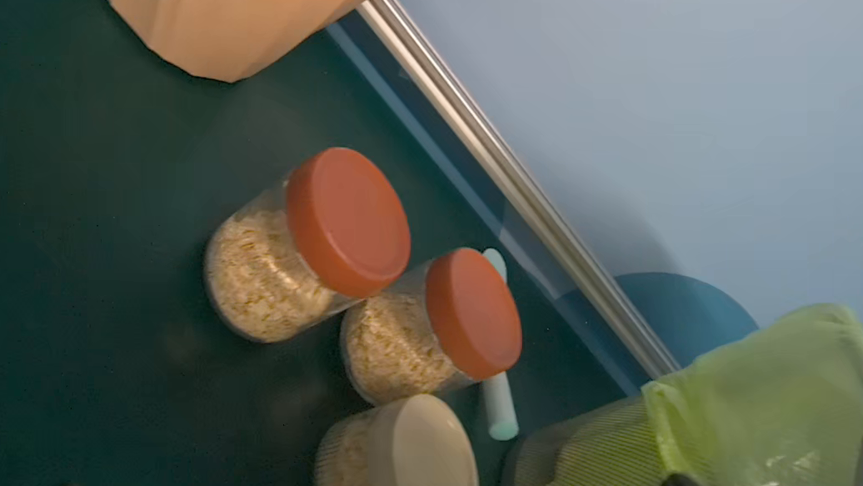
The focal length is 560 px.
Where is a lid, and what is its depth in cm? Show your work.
Location: (344, 207)
Endpoints: (309, 160), (386, 286)
Apparent size = sqrt((386 - 309)**2 + (286 - 160)**2) = 148 px
True size ~ 7.3 cm
Distance from the camera = focal length * true size / apparent size = 560 * 7.3 / 148 = 27.6 cm
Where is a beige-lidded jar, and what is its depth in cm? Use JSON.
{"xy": [394, 464], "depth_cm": 29.7}
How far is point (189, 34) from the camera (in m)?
0.37
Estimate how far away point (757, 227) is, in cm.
61.5
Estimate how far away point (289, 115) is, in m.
0.47
